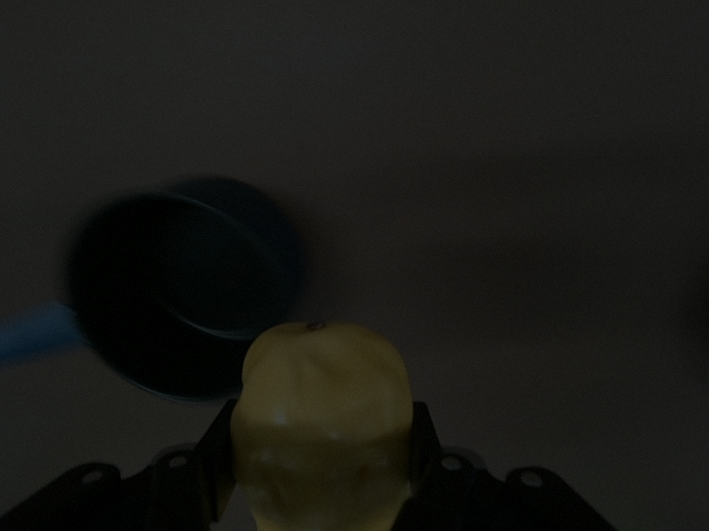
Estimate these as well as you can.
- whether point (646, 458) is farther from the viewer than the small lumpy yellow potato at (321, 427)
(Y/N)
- Y
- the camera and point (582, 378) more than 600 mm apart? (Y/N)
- N
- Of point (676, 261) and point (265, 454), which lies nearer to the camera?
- That's point (265, 454).
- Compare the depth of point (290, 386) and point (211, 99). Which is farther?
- Point (211, 99) is the more distant one.
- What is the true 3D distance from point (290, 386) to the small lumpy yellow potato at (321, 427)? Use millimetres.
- Close to 14 mm.
